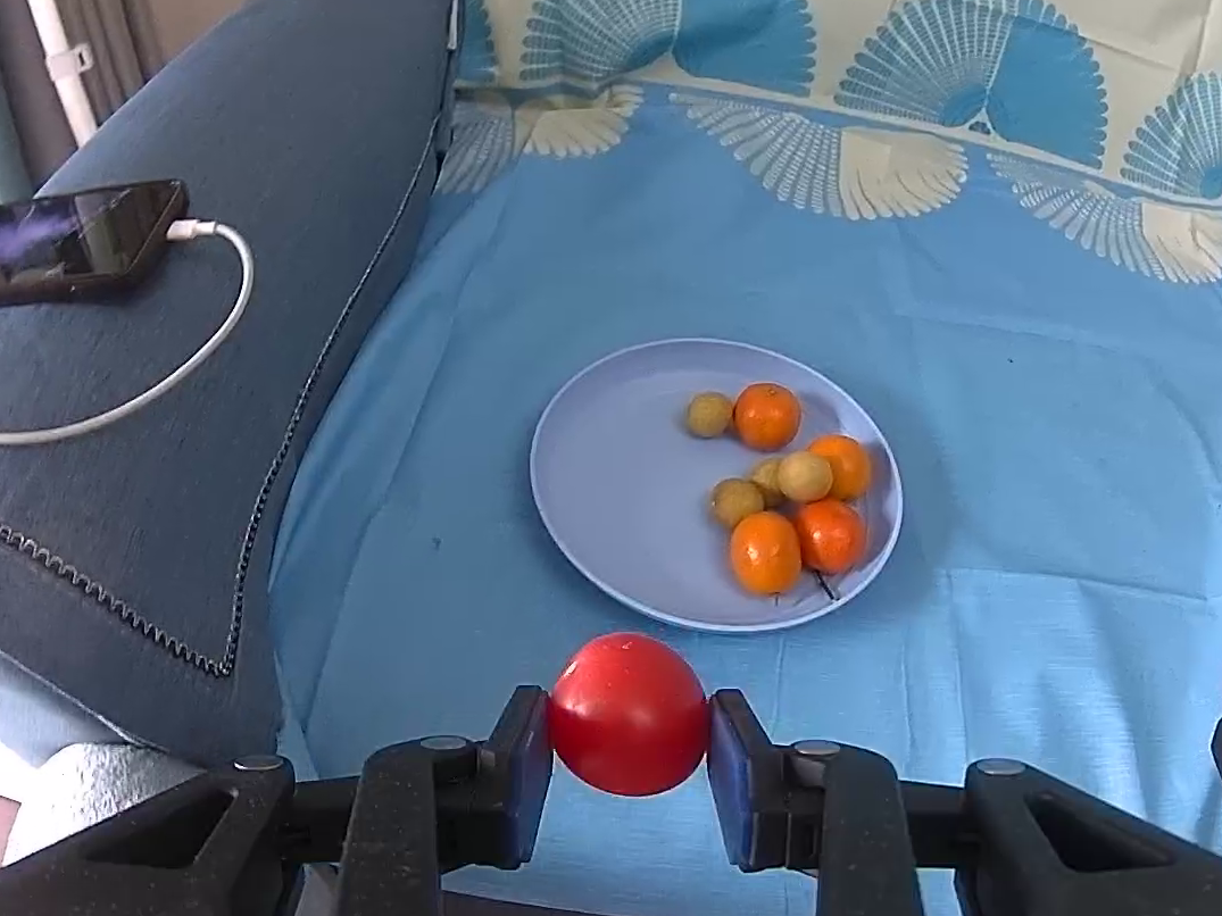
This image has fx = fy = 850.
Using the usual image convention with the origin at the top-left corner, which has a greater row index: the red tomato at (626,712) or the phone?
the red tomato
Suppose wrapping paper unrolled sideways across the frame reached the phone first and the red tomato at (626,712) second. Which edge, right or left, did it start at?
left
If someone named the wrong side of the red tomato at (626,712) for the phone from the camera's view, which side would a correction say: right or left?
left
